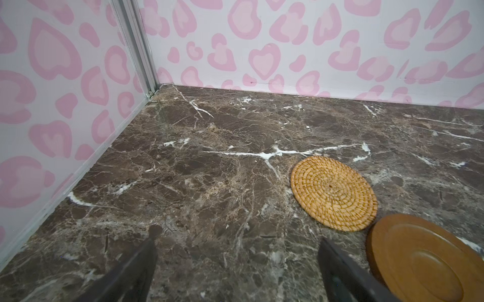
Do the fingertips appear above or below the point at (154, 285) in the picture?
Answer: above
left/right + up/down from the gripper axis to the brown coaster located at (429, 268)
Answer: 18.9 cm right, 8.2 cm down
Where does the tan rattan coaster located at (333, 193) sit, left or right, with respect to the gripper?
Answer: right
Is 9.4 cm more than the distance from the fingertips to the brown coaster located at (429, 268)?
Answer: no
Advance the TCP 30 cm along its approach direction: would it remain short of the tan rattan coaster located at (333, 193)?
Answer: no
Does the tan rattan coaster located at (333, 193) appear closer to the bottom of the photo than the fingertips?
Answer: no
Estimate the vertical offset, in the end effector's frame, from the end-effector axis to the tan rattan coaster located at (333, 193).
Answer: 5.9 cm down
